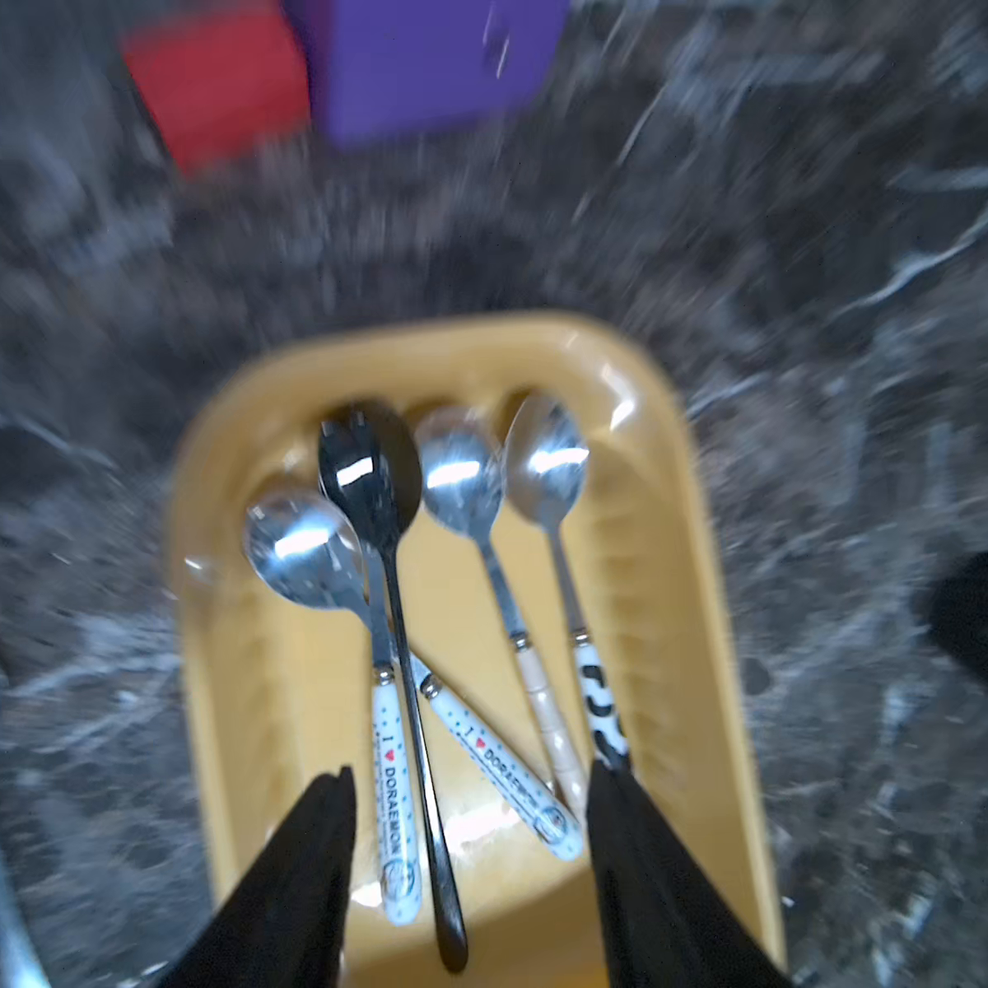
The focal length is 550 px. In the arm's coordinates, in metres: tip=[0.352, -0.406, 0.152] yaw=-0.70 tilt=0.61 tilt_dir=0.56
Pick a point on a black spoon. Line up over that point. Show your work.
Black spoon: at (402, 659)
Going straight down, the gripper lands at: (393, 653)
Offset right in the image ≈ 0.003 m
Offset up in the image ≈ -0.002 m
Image right, in the arm's axes = (cos(yaw), sin(yaw)) = (cos(-0.70), sin(-0.70)) = (0.765, -0.644)
Image up, in the arm's axes = (-sin(yaw), cos(yaw)) = (0.644, 0.765)
Move = offset right · image right + offset up · image up = 0.003 · (0.765, -0.644) + (-0.002) · (0.644, 0.765) = (0.001, -0.003) m
New position = tip + move = (0.352, -0.406) + (0.001, -0.003) = (0.353, -0.409) m
Length of the move = √(0.001² + (-0.003)²) = 0.003 m
Lined up already (within 0.02 m)? 0.003 < 0.02, so yes
